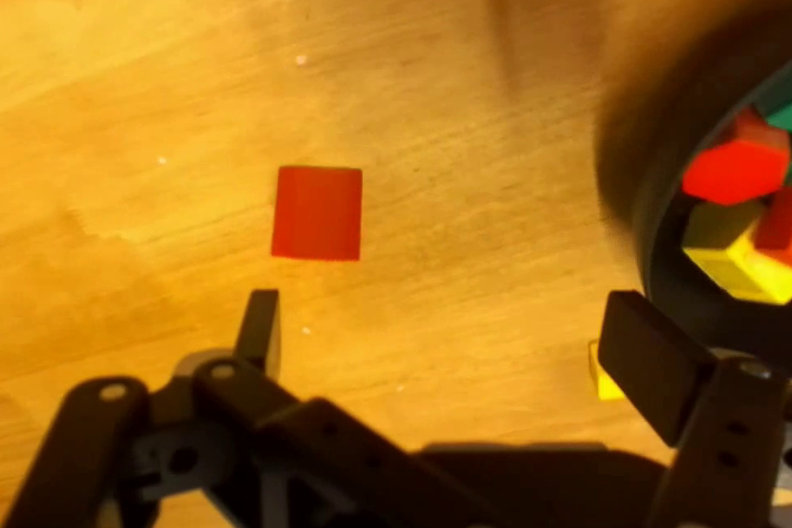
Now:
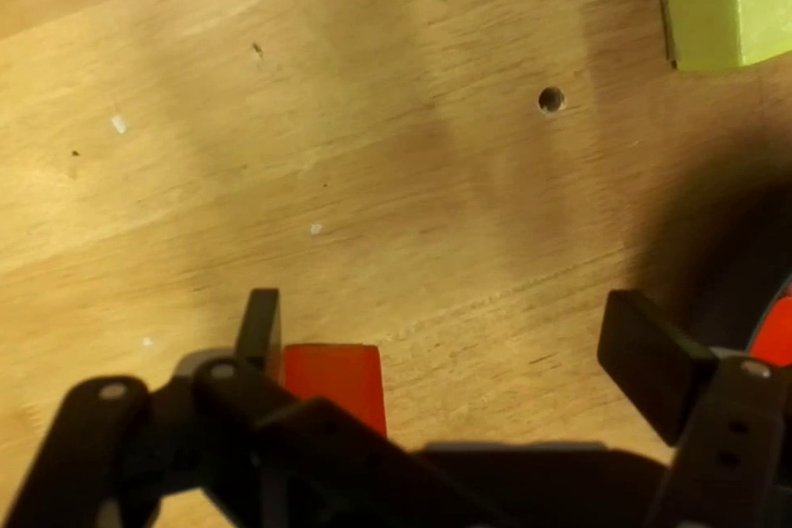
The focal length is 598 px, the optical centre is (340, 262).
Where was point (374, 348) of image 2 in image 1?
[359, 172]
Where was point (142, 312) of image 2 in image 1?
[154, 133]
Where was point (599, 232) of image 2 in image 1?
[577, 66]
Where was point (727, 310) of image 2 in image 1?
[669, 150]
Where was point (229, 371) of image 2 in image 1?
on the gripper
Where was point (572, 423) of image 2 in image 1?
[540, 242]
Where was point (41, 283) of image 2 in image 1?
[66, 106]
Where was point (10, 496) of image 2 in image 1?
[69, 278]
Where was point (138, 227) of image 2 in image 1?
[141, 56]
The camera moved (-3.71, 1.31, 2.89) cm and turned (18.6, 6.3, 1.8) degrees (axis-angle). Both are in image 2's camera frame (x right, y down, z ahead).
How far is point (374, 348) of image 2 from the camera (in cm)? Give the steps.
In image 1: (359, 172)
Lens distortion: small
Corrected for the turn = (359, 172) rotated by (-18.6, -6.3, -1.8) degrees = (293, 369)
Shift in x = 293 - 374 = -81 px
Pixels from centre = 293 - 340 = -47 px
Depth = (focal length · move right - pixels from centre · move ahead) / shift = (598 · (-3.71) - (-47) · 2.89) / (-81) = (-2218.58 - (-135.83)) / (-81) = -2082.75 / (-81) = 25.7 cm
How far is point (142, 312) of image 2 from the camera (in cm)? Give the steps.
In image 1: (154, 133)
Lens distortion: small
Corrected for the turn = (154, 133) rotated by (-18.6, -6.3, -1.8) degrees = (81, 335)
Shift in x = 81 - 142 = -61 px
Pixels from centre = 81 - 340 = -259 px
Depth = (focal length · move right - pixels from centre · move ahead) / shift = (598 · (-3.71) - (-259) · 2.89) / (-61) = (-2218.58 - (-748.51)) / (-61) = -1470.07 / (-61) = 24.1 cm
